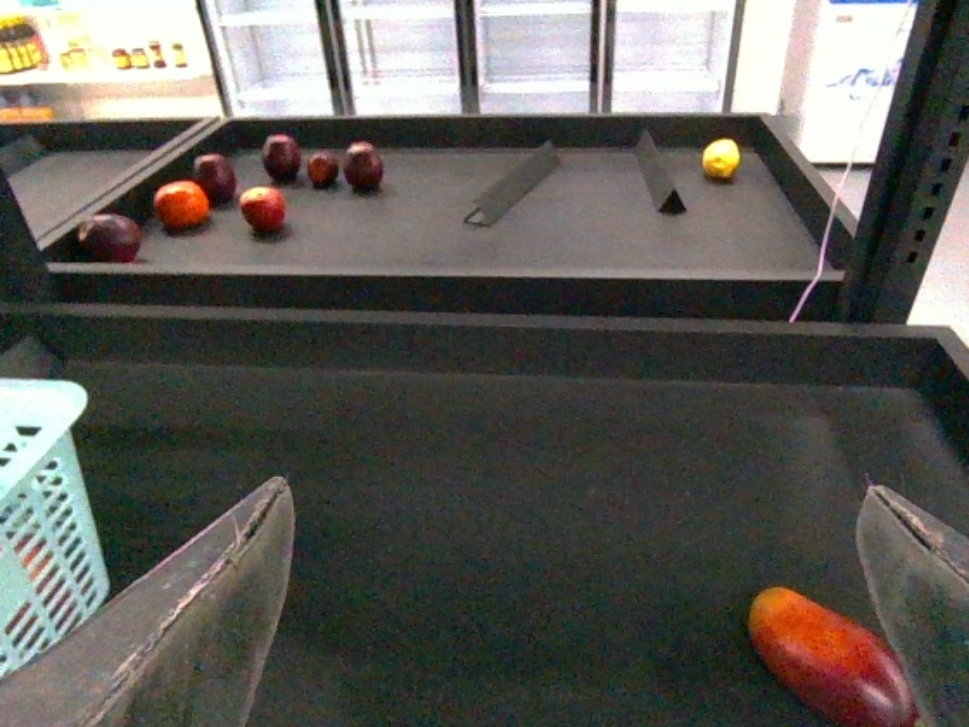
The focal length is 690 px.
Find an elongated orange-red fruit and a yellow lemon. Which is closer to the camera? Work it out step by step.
Elongated orange-red fruit: pixel (829, 662), depth: about 46.1 cm
Yellow lemon: pixel (721, 158), depth: about 128.8 cm
Comparison: 46.1 < 128.8
Closer: elongated orange-red fruit
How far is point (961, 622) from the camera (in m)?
0.08
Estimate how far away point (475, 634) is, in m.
0.54
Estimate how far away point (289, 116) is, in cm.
145.7
